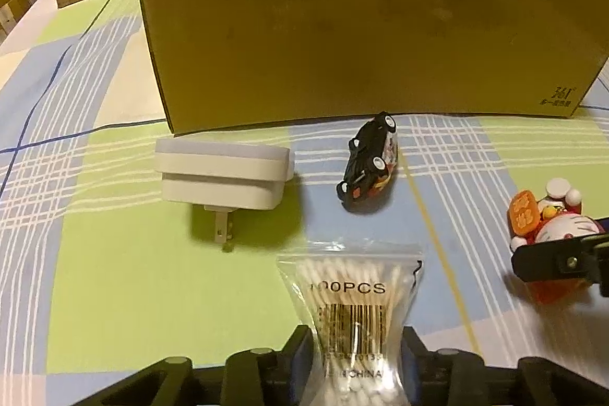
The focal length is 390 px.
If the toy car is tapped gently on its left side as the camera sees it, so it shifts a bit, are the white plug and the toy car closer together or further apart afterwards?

further apart

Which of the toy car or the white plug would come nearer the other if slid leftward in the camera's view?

the toy car

